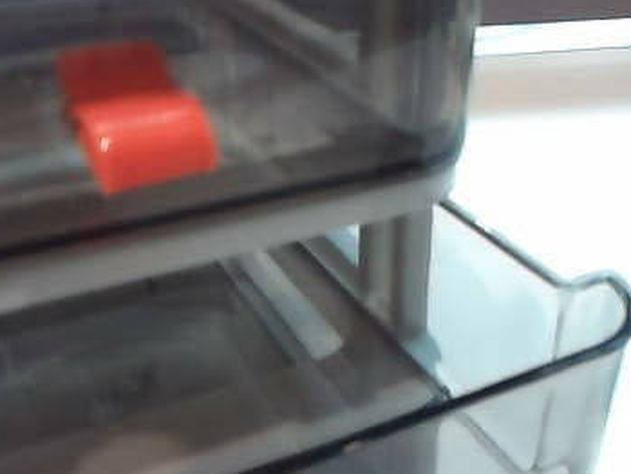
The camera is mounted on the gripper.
Relative to the camera, the spot at (626, 241) sits at a depth of 34 centimetres.
Between the spot at (517, 136) and the spot at (554, 292), the more distant from the lens is the spot at (517, 136).
For the spot at (523, 116) versus the spot at (555, 55), closer to the camera is the spot at (523, 116).
Depth comparison of the spot at (467, 303) and the spot at (545, 66): the farther is the spot at (545, 66).
The distance of the spot at (554, 292) from the spot at (555, 55) is about 31 centimetres.
